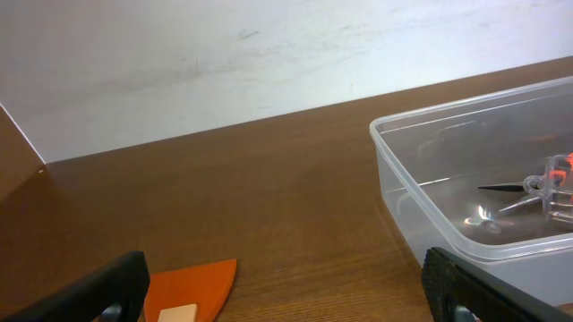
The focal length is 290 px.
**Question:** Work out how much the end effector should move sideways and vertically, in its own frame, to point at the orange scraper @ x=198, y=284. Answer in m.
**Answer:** left by 0.088, down by 0.163

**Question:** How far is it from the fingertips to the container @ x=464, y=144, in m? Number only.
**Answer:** 0.313

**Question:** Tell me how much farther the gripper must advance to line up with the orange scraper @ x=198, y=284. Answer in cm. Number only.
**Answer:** 13.2

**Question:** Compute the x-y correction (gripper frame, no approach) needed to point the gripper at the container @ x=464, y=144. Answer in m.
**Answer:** right by 0.201, down by 0.055

